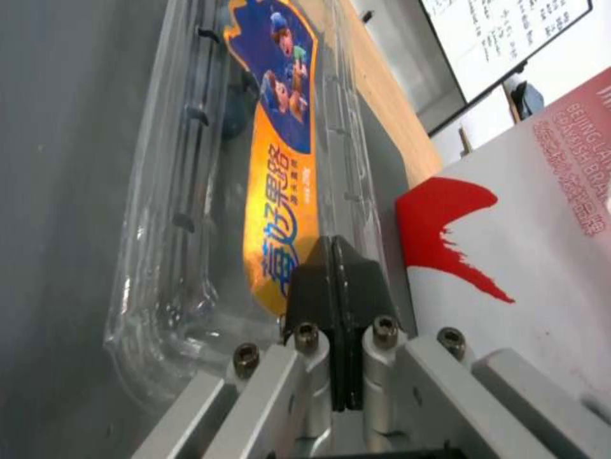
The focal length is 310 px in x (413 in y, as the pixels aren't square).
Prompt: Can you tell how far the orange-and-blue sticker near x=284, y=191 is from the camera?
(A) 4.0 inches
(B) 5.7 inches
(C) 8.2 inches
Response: (B) 5.7 inches

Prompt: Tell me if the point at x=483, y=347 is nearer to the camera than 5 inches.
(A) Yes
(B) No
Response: (B) No

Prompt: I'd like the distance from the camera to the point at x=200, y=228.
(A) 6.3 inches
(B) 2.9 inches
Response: (A) 6.3 inches

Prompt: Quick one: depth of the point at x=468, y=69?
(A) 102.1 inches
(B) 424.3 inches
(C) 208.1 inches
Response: (A) 102.1 inches

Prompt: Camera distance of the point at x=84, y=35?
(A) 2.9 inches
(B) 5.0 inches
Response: (B) 5.0 inches

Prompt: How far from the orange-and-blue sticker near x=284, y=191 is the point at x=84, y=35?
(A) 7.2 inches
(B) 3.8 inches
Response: (B) 3.8 inches

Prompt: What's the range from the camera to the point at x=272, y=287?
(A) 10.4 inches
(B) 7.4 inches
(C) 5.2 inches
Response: (C) 5.2 inches

